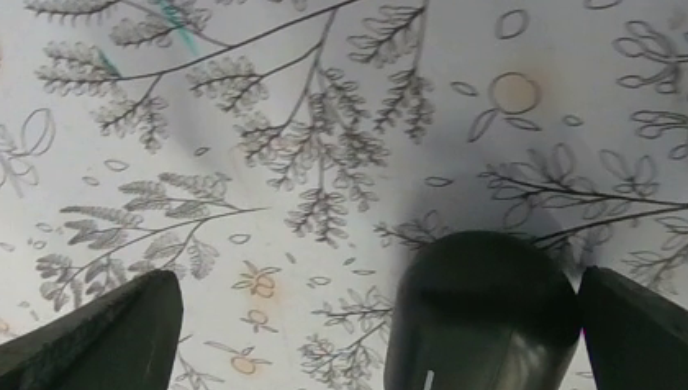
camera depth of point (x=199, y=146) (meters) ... 0.171
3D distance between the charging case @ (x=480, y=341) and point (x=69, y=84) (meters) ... 0.114
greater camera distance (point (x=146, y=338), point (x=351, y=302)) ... point (x=351, y=302)
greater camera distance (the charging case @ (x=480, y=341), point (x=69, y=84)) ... point (x=69, y=84)
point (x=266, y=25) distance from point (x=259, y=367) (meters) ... 0.120
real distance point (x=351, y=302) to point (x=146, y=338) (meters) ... 0.066
